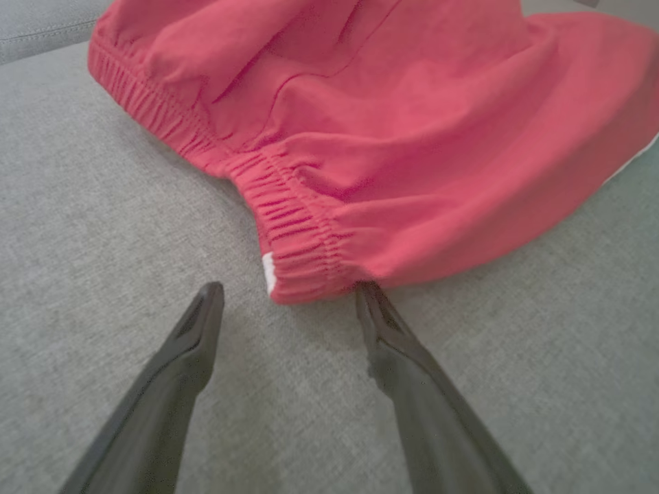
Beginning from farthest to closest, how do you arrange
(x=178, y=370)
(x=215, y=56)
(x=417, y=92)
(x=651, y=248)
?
1. (x=651, y=248)
2. (x=417, y=92)
3. (x=215, y=56)
4. (x=178, y=370)

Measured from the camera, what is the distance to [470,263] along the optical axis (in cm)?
12.8

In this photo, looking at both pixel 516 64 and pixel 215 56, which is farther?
pixel 516 64

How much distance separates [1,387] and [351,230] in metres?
0.111

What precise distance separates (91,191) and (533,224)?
0.178 m

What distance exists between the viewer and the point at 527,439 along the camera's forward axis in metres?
0.103

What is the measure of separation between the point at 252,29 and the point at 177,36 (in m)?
0.028

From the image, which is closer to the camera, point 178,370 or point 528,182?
point 178,370

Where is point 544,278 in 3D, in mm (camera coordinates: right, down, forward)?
(83, 12, 139)

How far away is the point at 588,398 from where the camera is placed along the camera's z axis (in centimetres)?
11.5

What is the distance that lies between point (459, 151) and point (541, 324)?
2.74 inches

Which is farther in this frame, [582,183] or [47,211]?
[582,183]

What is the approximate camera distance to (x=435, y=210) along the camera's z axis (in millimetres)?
120

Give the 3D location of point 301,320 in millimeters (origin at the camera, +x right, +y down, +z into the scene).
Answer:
(-9, 24, 109)

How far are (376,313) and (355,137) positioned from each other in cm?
6.2

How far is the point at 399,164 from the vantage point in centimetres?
12.5

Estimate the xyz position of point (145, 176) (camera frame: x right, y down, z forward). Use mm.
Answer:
(-78, -30, 136)

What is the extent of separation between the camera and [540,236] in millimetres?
151

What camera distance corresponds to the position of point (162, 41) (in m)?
0.117

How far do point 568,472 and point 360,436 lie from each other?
6.3 centimetres

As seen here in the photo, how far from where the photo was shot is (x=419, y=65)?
0.147 m

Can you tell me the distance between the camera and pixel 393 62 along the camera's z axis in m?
0.146

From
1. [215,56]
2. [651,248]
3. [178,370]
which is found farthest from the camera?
[651,248]
